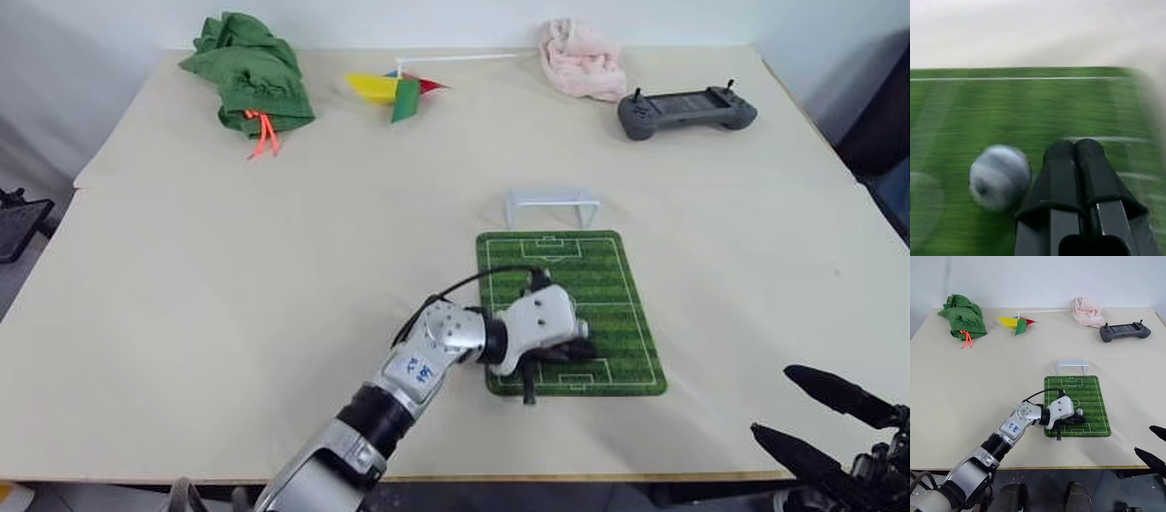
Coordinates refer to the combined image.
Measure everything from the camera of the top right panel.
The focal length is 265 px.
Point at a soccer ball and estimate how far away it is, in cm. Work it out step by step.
Position in the image: (999, 177)
Edges: (975, 201), (1023, 154)
Size in pixels = sqrt((1023 - 975)^2 + (201 - 154)^2) = 67 px
Physical size: about 2.5 cm
Depth = focal length * physical size / size in pixels = 265 * 2.5 / 67 = 9.9 cm
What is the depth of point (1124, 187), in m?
0.073
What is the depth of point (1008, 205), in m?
0.094
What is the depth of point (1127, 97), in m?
0.144
